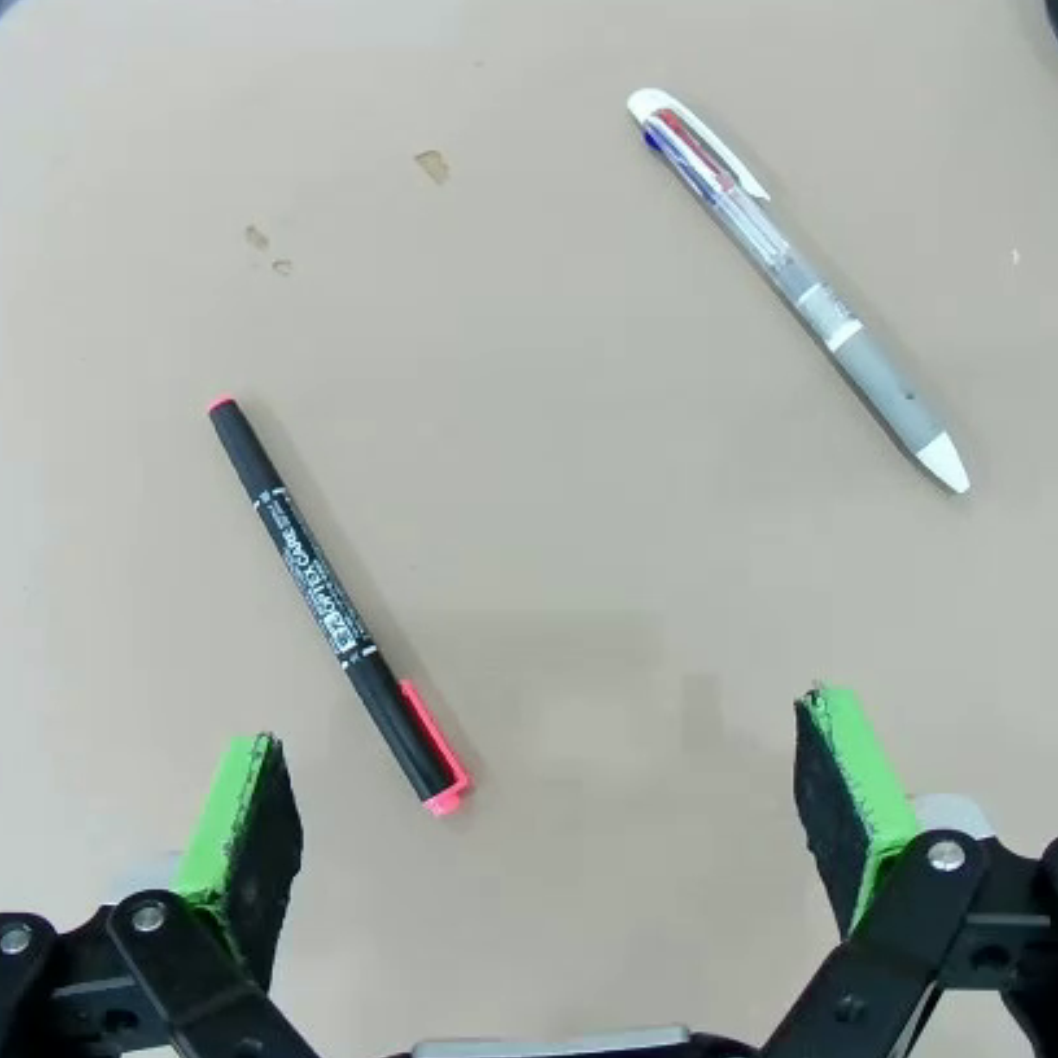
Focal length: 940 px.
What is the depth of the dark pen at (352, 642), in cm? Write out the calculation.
Real size ≈ 13.1 cm
Edges: (209, 410), (455, 807)
Apparent size = sqrt((455 - 209)^2 + (807 - 410)^2) = 467 px
Distance = focal length * real size / apparent size = 940 * 13.1 / 467 = 26.4 cm
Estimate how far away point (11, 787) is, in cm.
27.1
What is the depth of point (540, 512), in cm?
25.1
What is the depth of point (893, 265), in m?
0.241
